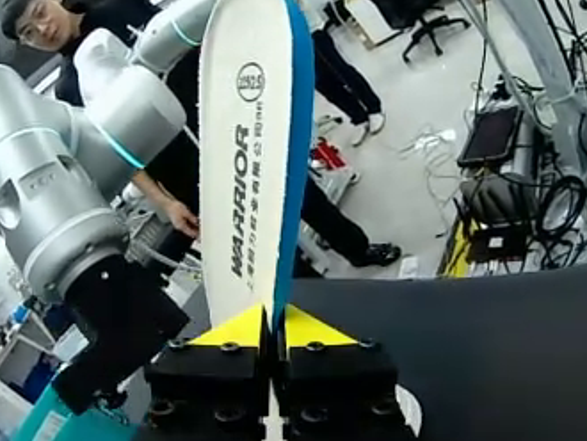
> distance from camera to point x=513, y=139?
A. 276cm
B. 98cm
C. 195cm
D. 138cm
B
> What's the distance to point x=385, y=196 from the camera position?
A. 114cm
B. 194cm
B
> Please tell me the depth of point x=45, y=73 as seen from the camera.
A. 184cm
B. 338cm
C. 620cm
B
